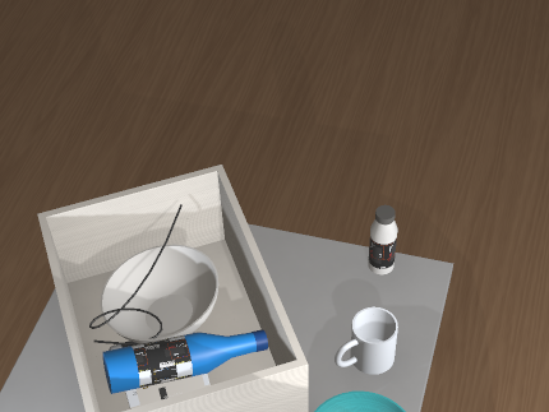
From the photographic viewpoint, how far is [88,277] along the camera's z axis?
5.316 feet

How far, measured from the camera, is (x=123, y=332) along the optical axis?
1.447 metres

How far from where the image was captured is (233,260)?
5.362 ft

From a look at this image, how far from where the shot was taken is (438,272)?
160.8cm

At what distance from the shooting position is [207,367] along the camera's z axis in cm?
134.6

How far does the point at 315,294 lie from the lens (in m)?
1.585

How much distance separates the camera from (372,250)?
1577mm

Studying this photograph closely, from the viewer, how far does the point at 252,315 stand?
155.6cm

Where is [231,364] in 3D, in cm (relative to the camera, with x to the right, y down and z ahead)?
(-6.6, 24.5, 149.5)

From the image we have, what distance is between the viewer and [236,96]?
2.964 meters

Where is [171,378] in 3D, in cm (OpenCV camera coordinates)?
(-14.2, 23.9, 133.5)
